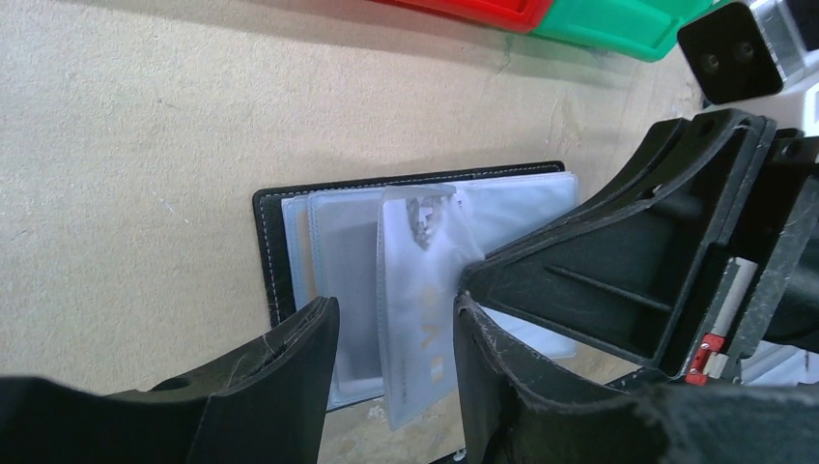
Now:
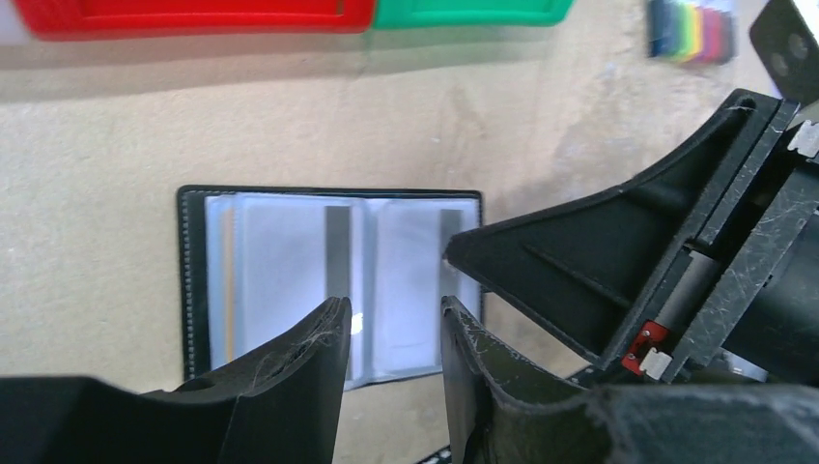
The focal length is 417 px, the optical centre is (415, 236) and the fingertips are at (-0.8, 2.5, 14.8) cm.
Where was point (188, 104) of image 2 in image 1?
[374, 64]
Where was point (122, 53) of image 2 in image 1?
[334, 8]
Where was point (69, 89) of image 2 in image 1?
[291, 29]
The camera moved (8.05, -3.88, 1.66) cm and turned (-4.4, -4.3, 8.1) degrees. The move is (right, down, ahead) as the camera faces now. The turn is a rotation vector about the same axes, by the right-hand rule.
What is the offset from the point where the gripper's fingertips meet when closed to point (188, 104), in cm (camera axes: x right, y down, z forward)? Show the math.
In image 1: (374, 64)
Lens distortion: small
Without the rotation = (374, 64) rotated by (4.4, 4.3, -8.1) degrees = (378, 32)
Parallax in x = 378 − 188 = 190 px
Pixels from centre = 378 − 415 = -37 px
Depth = (focal length × move right − pixels from centre × move ahead) / parallax = (417 × 8.05 − (-37) × 1.66) / 190 = (3356.85 − (-61.42)) / 190 = 3418.27 / 190 = 18.0 cm
Right of the camera = (x − centre x) × depth / focal length = (188 − 415) × 18.0 / 417 = -9.8 cm
Down from the camera = (y − centre y) × depth / focal length = (104 − 236) × 18.0 / 417 = -5.7 cm
From the fingertips = (right, down, depth) − fingertips = (-9.8, -5.7, 18.0) − (-0.8, 2.5, 14.8) = (-9.0, -8.2, 3.2) cm
Would the fingertips close on that exact spot? no
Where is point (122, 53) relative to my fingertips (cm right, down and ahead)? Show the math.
In image 1: (334, 8)
Lens distortion: small
Without the rotation = (334, 8) rotated by (4.4, 4.3, -8.1) degrees = (329, -19)
Parallax in x = 329 − 122 = 207 px
Pixels from centre = 329 − 415 = -86 px
Depth = (focal length × move right − pixels from centre × move ahead) / parallax = (417 × 8.05 − (-86) × 1.66) / 207 = (3356.85 − (-142.76)) / 207 = 3499.61 / 207 = 16.9 cm
Right of the camera ≈ -12.1 cm
Down from the camera ≈ -7.5 cm
From the fingertips = (right, down, depth) − fingertips = (-12.1, -7.5, 16.9) − (-0.8, 2.5, 14.8) = (-11.3, -10.0, 2.1) cm
Would the fingertips close on that exact spot? no
